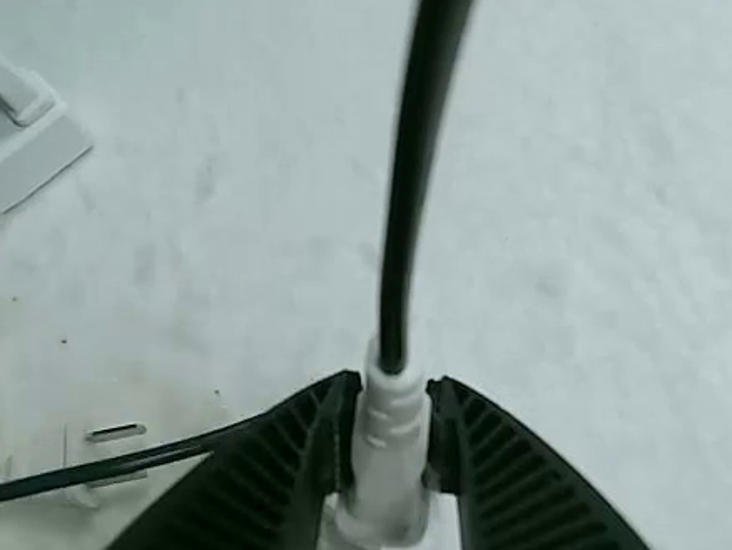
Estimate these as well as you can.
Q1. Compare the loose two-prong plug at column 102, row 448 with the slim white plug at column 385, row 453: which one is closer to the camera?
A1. Should be the slim white plug.

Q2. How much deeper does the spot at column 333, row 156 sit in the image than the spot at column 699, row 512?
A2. About 0.076 m.

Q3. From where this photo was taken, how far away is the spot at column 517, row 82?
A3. Close to 0.244 m.

